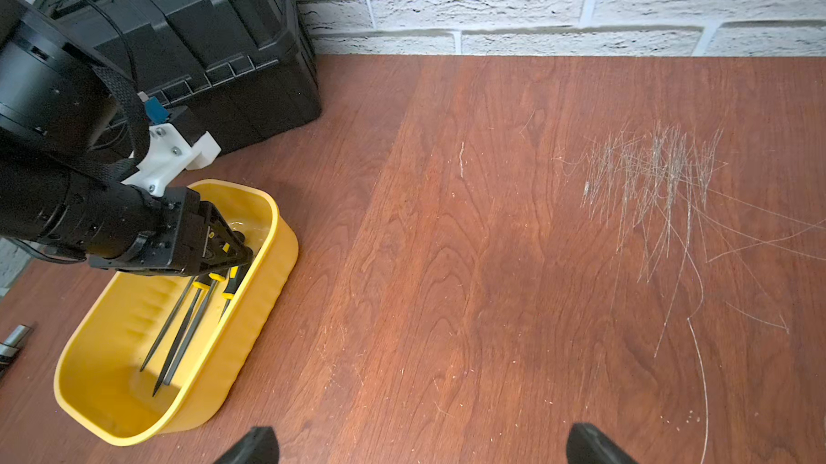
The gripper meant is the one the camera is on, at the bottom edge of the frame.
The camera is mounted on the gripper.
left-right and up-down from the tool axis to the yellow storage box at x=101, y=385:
333mm left, 152mm down
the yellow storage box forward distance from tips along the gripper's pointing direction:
167mm
